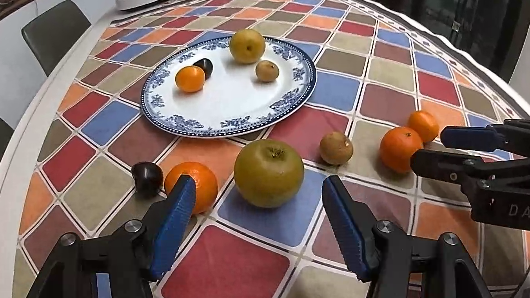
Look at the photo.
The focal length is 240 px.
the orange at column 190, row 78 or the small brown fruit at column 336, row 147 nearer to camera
The small brown fruit.
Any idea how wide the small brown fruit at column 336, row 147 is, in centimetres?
3 centimetres.
